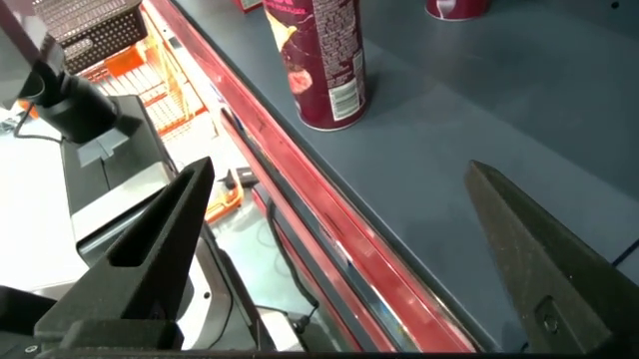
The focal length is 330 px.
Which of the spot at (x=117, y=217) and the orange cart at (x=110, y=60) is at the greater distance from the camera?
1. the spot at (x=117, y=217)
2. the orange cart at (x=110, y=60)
2
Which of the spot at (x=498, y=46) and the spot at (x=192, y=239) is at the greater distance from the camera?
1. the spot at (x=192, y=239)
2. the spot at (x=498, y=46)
2
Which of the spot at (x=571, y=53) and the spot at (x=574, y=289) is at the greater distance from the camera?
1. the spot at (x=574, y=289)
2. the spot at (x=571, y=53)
2
